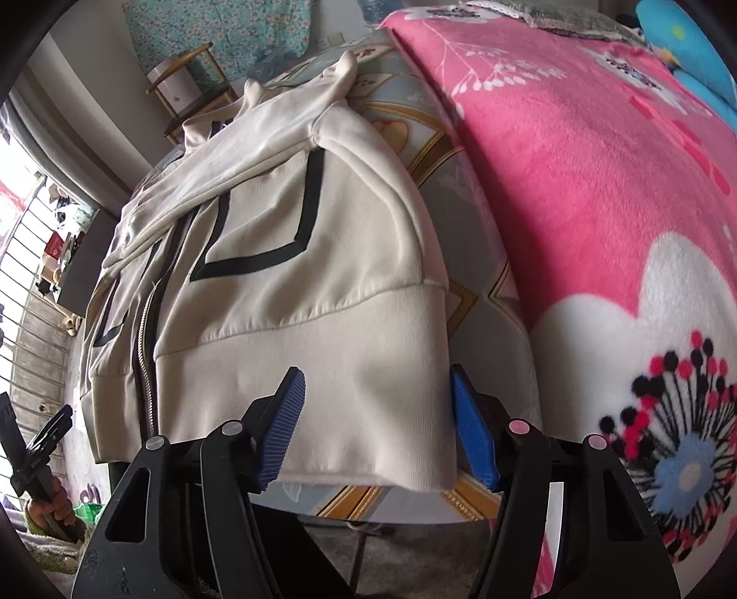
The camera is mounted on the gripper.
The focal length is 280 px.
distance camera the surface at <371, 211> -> That's 0.178 meters.
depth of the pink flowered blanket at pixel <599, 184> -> Somewhere near 0.125 meters.
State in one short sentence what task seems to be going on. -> A garment laid out flat is being handled, probably to fold it, with a gripper.
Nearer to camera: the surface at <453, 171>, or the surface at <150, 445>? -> It's the surface at <150, 445>.
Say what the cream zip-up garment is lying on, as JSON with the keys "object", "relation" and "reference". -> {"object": "cream zip-up garment", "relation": "on", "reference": "patterned padded surface"}
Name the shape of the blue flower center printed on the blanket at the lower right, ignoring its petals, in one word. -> Round
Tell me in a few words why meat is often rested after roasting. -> To keep its juices in
